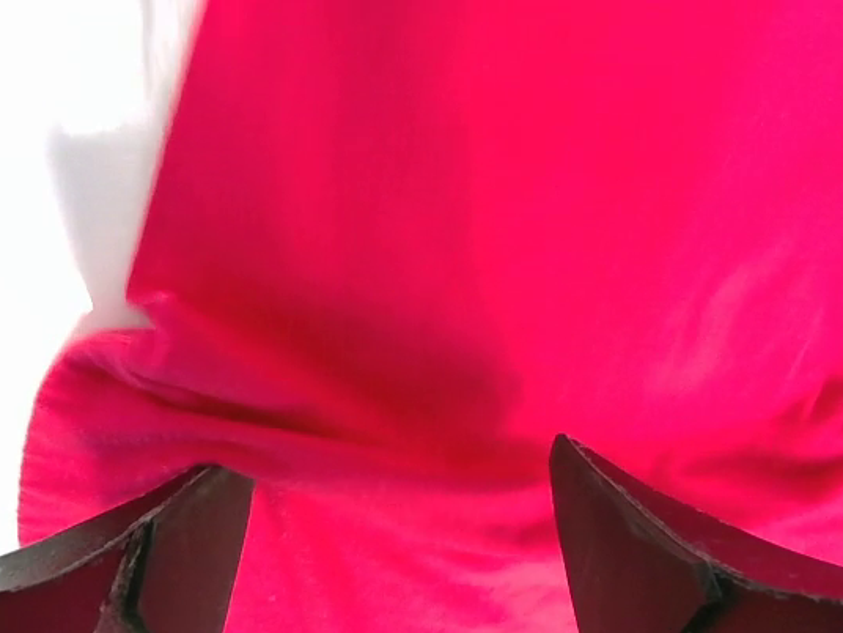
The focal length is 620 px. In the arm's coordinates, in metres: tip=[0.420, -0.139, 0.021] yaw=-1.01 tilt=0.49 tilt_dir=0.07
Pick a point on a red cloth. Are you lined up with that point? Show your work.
Red cloth: pixel (452, 235)
Going straight down, the gripper lands at: (392, 449)
Error right in the picture ≈ 0.015 m
Error up in the picture ≈ 0.052 m
Picture right, in the arm's axes = (cos(yaw), sin(yaw)) = (cos(-1.01), sin(-1.01)) = (0.532, -0.847)
Picture up, in the arm's axes = (-sin(yaw), cos(yaw)) = (0.847, 0.532)
Move = error right × picture right + error up × picture up = 0.015 × (0.532, -0.847) + 0.052 × (0.847, 0.532) = (0.052, 0.015) m
Target = tip + move = (0.420, -0.139) + (0.052, 0.015) = (0.472, -0.124) m
Length of the move = √(0.052² + 0.015²) = 0.054 m
Lined up (within 0.02 m)? 0.054 ≥ 0.02, so no
